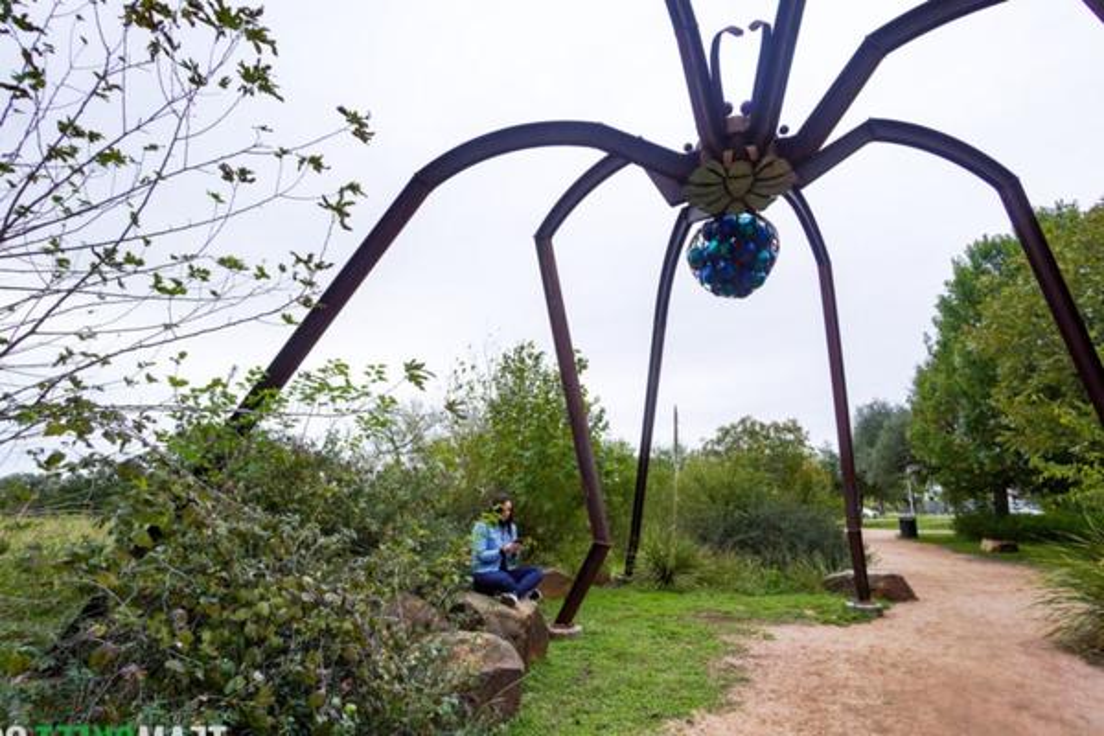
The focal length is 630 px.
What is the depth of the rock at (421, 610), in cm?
340.8
